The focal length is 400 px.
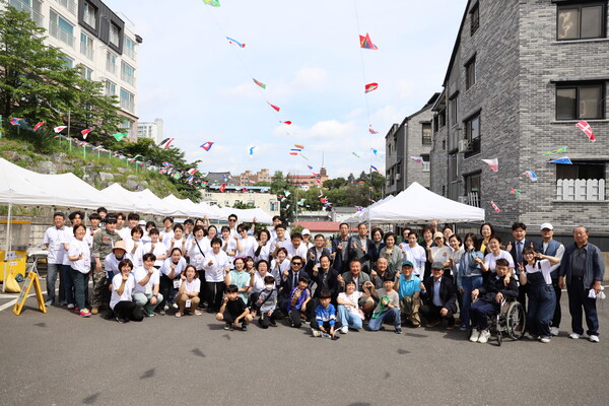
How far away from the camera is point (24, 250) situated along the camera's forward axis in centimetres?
989

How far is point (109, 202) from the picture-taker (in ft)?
42.0

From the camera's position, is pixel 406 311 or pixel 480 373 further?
pixel 406 311

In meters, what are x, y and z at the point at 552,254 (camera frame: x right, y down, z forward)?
(4.11, 0.85, 6.67)

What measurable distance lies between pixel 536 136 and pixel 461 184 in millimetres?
6503

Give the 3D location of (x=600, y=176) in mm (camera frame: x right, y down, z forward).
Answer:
(9965, -906, 13555)

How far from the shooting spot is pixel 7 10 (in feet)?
72.1

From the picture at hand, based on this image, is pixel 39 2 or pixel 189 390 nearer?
pixel 189 390

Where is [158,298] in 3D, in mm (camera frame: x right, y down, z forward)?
(-2752, 1813, 7605)

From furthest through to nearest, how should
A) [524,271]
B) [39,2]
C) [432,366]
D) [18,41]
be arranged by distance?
[39,2], [18,41], [524,271], [432,366]

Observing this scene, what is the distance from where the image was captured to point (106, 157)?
25.5 metres

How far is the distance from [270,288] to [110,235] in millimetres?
3450

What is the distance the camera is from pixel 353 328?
23.5ft

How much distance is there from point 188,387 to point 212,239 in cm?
455

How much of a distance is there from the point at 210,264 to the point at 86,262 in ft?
7.60

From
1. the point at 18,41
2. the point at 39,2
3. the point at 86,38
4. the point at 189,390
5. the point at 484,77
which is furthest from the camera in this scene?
the point at 86,38

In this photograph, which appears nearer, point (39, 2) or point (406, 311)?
point (406, 311)

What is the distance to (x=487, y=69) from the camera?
54.8 ft

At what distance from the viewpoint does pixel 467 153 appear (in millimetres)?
19234

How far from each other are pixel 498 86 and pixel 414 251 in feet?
35.2

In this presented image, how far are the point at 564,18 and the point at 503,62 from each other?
7.32 feet

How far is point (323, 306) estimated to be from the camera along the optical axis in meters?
6.91

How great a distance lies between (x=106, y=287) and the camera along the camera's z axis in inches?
309
